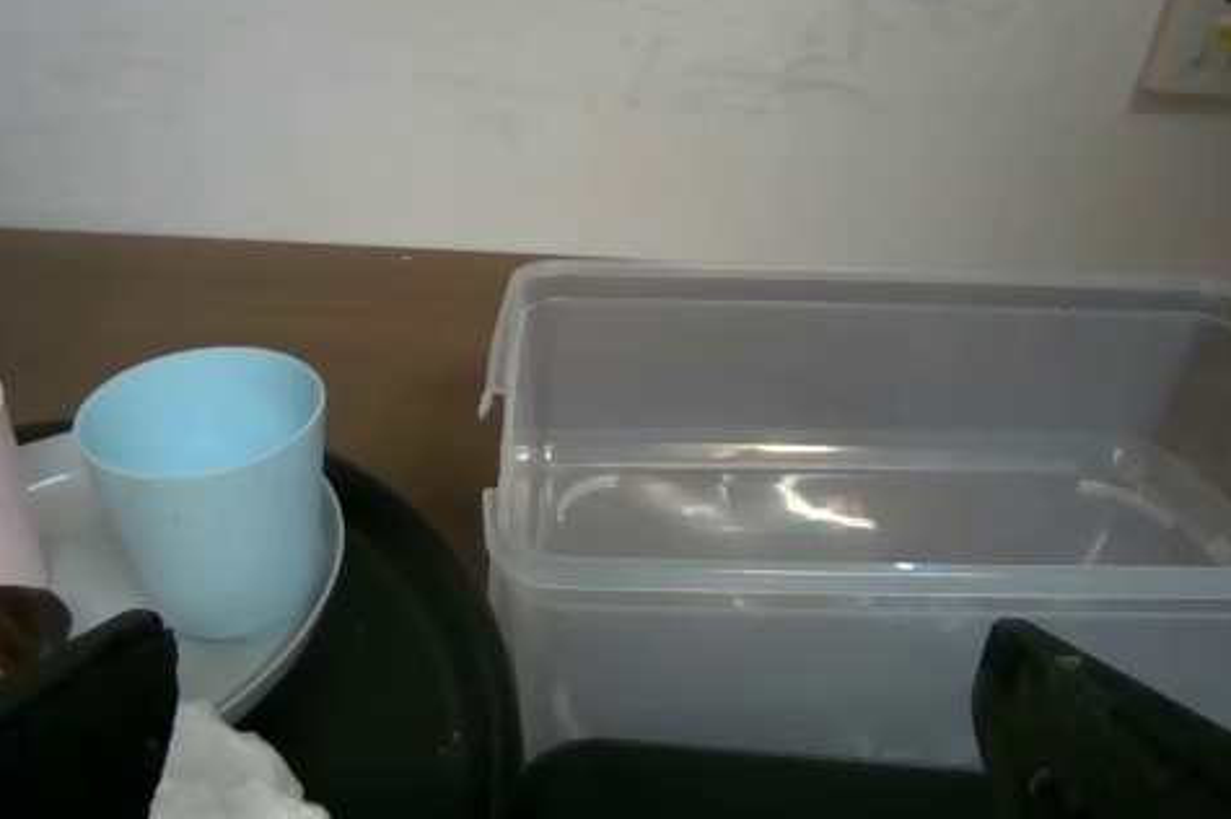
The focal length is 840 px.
Grasp planning: width of the blue cup, in centimeters? Answer in JSON.
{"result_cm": 6.7}
what depth is the blue cup at
(in centimeters) Answer in JSON.
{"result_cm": 30.0}
Need the blue cup's length. (in centimeters) Answer in JSON.
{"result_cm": 10.0}
